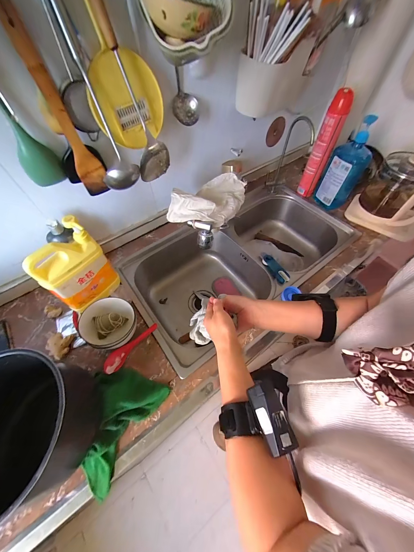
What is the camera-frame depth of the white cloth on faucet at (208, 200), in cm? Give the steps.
Edge pixels: (170, 200), (244, 200)
True span parallel to the image plane ≈ 21.9 cm
Span in pixels = 244 - 170 = 74 px
Focal length ≈ 200 px
Distance = focal length · true span / span in pixels = 200 · 21.9 / 74 = 59.2 cm
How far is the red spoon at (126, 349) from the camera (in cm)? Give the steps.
Edge pixels: (154, 323), (107, 374)
True span parallel to the image plane ≈ 17.6 cm
Span in pixels = √((154 - 107)² + (374 - 323)²) = 69 px
Distance = focal length · true span / span in pixels = 200 · 17.6 / 69 = 51.0 cm
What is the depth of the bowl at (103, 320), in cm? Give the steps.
Edge pixels: (78, 323), (136, 323)
True span parallel to the image plane ≈ 15.0 cm
Span in pixels = 136 - 78 = 58 px
Distance = focal length · true span / span in pixels = 200 · 15.0 / 58 = 51.7 cm
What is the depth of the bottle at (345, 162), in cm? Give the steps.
Edge pixels: (378, 116), (320, 205)
True span parallel to the image plane ≈ 36.5 cm
Span in pixels = √((378 - 320)² + (205 - 116)²) = 106 px
Distance = focal length · true span / span in pixels = 200 · 36.5 / 106 = 68.9 cm
